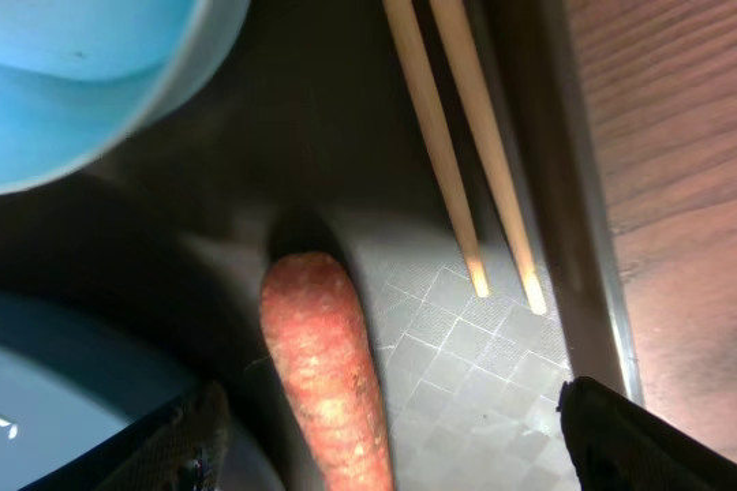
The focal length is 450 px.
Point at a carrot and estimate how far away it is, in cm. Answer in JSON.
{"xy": [310, 306], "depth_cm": 11.6}
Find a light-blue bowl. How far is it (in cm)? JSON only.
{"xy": [42, 111], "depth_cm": 10.6}
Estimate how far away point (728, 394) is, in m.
0.142
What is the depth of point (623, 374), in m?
0.135
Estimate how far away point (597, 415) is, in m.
0.077
